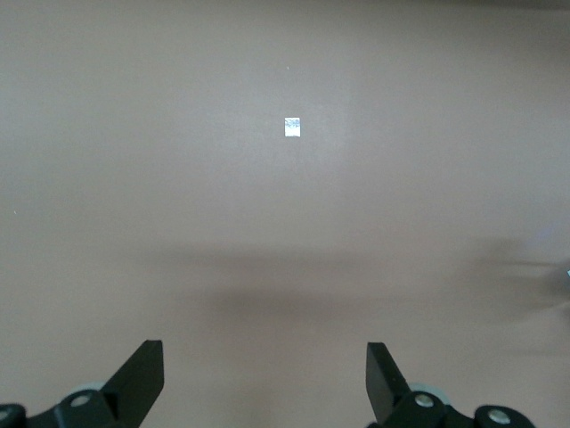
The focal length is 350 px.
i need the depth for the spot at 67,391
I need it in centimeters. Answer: 60.4 centimeters
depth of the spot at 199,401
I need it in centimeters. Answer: 61.7 centimeters
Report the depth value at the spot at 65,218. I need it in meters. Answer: 0.568 meters
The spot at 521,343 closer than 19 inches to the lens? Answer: Nope
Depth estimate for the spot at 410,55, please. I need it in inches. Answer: 21.6 inches
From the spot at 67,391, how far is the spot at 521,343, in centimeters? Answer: 81.7 centimeters
